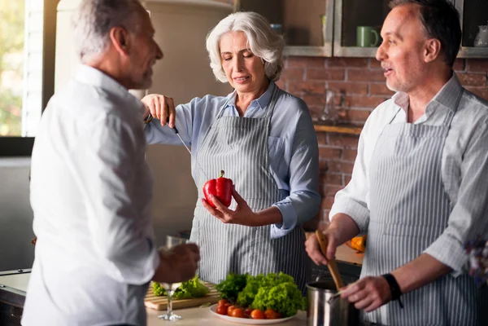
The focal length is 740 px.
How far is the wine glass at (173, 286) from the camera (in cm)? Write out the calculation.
Opposite edges: (176, 236), (169, 320)
Actual size ≈ 23.9 cm
Apparent size = √((176 − 169)² + (320 − 236)²) = 84 px
Distance from the camera = focal length × actual size ÷ apparent size = 740 × 23.9 ÷ 84 = 210.5 cm
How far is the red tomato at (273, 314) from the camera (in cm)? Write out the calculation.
Opposite edges: (264, 314), (280, 313)
Actual size ≈ 4.6 cm
Apparent size = √((280 − 264)² + (314 − 313)²) = 16 px
Distance from the camera = focal length × actual size ÷ apparent size = 740 × 4.6 ÷ 16 = 212.7 cm
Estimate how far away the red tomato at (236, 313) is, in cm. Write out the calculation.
Opposite edges: (229, 313), (244, 313)
Actual size ≈ 4.3 cm
Apparent size = 244 − 229 = 15 px
Distance from the camera = focal length × actual size ÷ apparent size = 740 × 4.3 ÷ 15 = 212.1 cm
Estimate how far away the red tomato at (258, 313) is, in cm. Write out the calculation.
Opposite edges: (250, 314), (264, 314)
Actual size ≈ 4.2 cm
Apparent size = 264 − 250 = 14 px
Distance from the camera = focal length × actual size ÷ apparent size = 740 × 4.2 ÷ 14 = 222.0 cm
